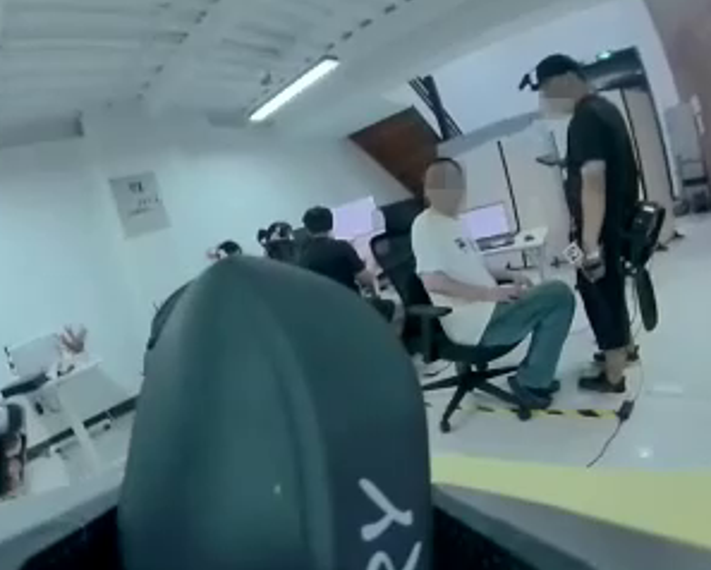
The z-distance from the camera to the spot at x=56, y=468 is 1.96m.
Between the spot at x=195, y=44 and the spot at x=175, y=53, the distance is 0.26m.
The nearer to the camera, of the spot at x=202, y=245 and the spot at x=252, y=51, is the spot at x=252, y=51.
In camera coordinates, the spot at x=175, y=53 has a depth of 2.50m.
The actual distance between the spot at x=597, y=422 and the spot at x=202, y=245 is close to 3.54m.
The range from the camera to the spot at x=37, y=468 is 1.95m.
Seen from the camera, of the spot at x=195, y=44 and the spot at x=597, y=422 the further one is the spot at x=195, y=44.
